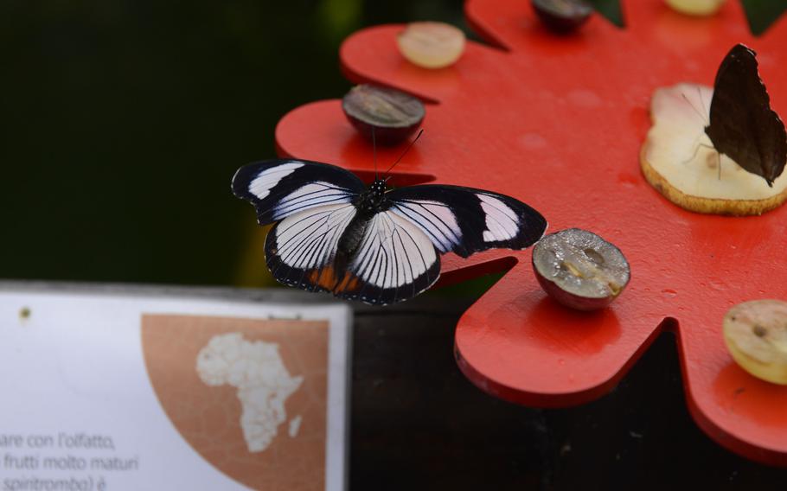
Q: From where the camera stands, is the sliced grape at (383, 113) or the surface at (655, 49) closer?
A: the sliced grape at (383, 113)
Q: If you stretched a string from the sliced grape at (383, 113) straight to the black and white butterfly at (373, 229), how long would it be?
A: 52 mm
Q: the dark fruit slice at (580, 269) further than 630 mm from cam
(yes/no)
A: no
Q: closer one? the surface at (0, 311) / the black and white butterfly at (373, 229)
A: the black and white butterfly at (373, 229)
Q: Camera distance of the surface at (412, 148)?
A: 392 mm
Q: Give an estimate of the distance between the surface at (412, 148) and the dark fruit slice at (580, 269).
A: 76 mm
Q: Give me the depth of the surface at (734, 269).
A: 355 mm
